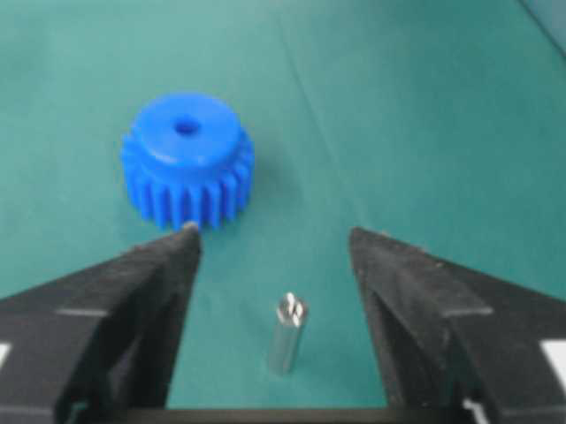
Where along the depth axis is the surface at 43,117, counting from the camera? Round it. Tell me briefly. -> 33 cm, roughly.
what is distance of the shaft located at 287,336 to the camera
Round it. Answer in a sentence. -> The depth is 21 cm.
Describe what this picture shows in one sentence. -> A dark two-fingered gripper is open around a small silvery metal shaft on a green surface, with a blue toothed gear-like part lying behind it to the left.
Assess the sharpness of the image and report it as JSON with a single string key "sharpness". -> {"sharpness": "somewhat soft and low in detail"}
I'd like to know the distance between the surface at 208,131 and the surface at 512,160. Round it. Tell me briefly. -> Somewhere around 19 cm.
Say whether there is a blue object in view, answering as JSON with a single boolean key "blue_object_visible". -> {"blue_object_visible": true}
